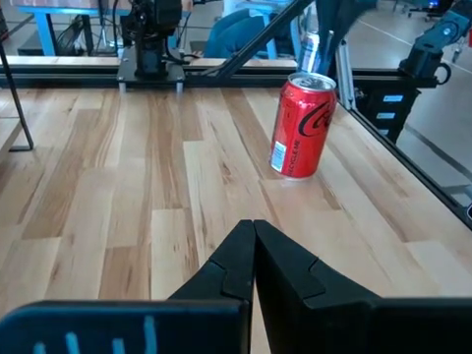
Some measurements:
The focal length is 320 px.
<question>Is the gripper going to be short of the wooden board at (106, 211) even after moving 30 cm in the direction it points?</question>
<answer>no</answer>
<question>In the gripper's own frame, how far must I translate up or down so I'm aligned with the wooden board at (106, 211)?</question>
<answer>down: 9.6 cm</answer>
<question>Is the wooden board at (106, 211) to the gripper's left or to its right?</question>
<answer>left</answer>
